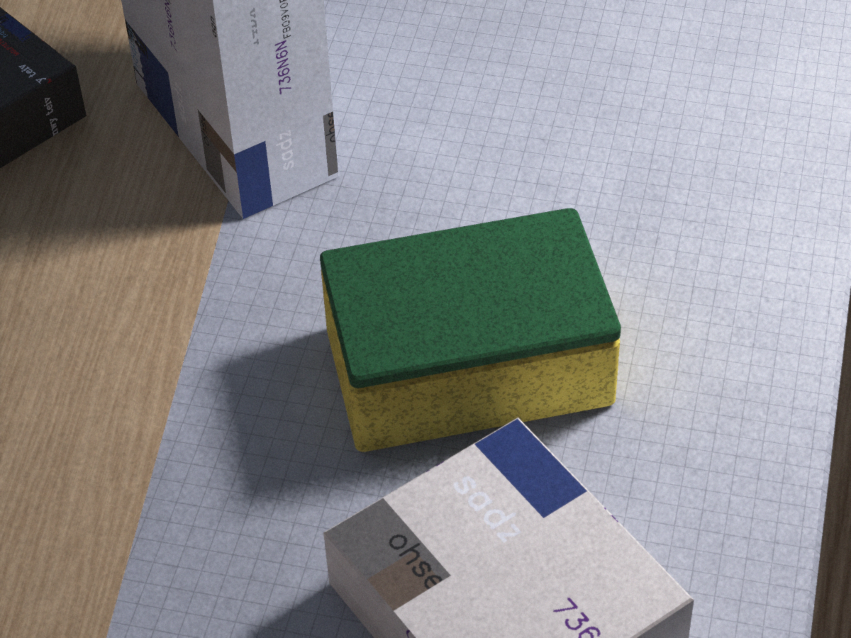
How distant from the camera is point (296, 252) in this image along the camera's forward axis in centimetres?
71.9

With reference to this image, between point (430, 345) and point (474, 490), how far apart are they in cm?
5.3

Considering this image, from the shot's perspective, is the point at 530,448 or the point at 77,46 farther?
the point at 77,46

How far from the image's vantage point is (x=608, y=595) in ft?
1.909

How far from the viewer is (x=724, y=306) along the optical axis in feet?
2.283

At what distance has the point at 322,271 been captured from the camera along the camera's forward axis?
0.662m

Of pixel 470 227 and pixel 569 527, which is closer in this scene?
pixel 569 527

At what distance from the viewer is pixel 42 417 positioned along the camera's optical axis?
670 mm

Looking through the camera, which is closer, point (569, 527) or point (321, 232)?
point (569, 527)

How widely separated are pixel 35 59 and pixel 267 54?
0.389ft

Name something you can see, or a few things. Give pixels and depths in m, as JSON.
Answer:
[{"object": "sponge", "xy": [469, 328], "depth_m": 0.638}]

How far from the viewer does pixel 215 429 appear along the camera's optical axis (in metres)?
0.665

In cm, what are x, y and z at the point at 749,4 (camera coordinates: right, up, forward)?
(13.4, 13.0, 80.5)

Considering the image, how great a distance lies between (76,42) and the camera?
79.9 cm

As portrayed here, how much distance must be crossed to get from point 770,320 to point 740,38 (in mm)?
152

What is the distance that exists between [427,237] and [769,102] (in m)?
0.177

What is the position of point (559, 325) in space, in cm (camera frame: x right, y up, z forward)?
(4.4, -0.2, 63.8)

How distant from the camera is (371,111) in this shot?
2.519 feet
